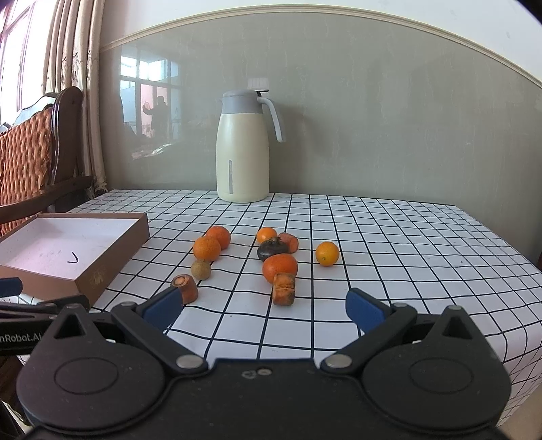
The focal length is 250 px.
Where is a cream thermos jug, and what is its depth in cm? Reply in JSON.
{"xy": [241, 136], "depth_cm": 54.5}
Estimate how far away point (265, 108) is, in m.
0.588
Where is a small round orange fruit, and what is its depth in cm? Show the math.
Location: (326, 251)
Endpoints: (327, 241), (327, 266)
Size in pixels = 266 - 241 = 25 px
Real size: about 3.3 cm
Distance from the camera = focal length * real size / size in pixels = 250 * 3.3 / 25 = 33.0 cm
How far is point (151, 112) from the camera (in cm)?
67.9
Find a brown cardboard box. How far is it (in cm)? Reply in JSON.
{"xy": [61, 256], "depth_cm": 33.7}
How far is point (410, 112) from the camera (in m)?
0.569
